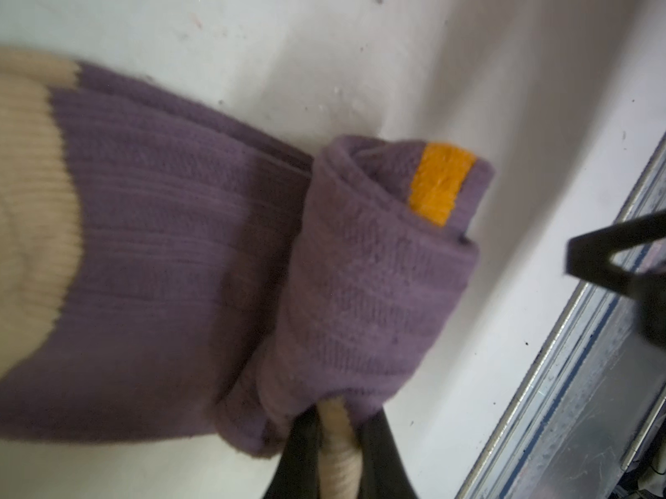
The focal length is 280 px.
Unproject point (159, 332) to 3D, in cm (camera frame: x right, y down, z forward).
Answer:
(-4.8, 2.1, 7.9)

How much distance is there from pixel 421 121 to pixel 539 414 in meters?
0.259

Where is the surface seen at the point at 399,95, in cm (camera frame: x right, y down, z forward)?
(2.2, -4.8, 9.2)

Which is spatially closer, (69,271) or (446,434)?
(69,271)

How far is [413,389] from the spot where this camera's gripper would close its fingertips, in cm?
6.9

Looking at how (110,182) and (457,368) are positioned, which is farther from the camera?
(457,368)

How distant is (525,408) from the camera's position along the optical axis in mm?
215

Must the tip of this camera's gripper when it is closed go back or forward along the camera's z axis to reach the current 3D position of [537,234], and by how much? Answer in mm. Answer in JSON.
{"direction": "forward", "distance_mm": 59}

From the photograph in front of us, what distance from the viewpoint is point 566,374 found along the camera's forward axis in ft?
0.746

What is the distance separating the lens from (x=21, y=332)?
6.6 cm

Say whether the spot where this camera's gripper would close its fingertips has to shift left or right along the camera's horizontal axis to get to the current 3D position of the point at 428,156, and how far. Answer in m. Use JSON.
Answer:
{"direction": "right", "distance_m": 0.020}

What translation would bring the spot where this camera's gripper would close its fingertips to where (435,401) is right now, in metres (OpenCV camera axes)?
(0.057, 0.031, 0.064)

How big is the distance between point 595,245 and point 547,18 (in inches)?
3.51

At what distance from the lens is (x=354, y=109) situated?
8.7 centimetres

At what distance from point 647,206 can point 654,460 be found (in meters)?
0.830

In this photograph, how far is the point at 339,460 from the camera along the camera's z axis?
74mm

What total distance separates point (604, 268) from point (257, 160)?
5.61 inches

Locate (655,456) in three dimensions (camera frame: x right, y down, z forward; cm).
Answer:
(75.0, 44.9, 62.2)

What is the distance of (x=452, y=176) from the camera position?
0.204ft

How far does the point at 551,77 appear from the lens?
0.395 feet

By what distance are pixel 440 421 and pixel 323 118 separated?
174 millimetres

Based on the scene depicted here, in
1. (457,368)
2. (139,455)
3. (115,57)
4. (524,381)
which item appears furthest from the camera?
(524,381)

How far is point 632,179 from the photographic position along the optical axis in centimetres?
18.4

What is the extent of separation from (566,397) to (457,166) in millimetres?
289

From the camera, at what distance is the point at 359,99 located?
8.6cm

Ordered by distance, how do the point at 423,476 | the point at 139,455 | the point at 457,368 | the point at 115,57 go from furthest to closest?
the point at 423,476 → the point at 457,368 → the point at 139,455 → the point at 115,57
